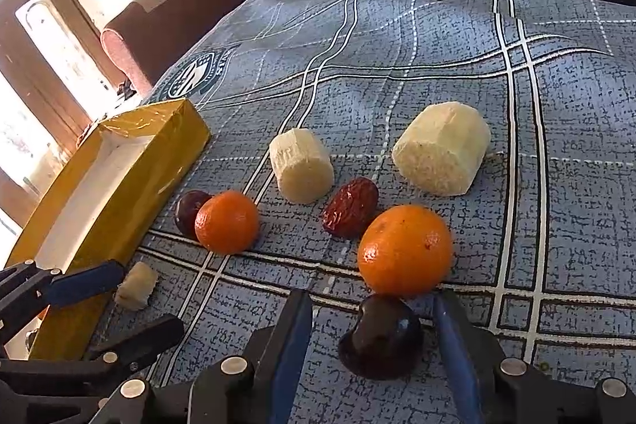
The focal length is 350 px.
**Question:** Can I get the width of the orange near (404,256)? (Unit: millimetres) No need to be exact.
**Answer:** 33

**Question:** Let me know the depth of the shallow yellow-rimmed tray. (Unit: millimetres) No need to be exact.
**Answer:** 315

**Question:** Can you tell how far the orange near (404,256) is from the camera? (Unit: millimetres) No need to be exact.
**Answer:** 114

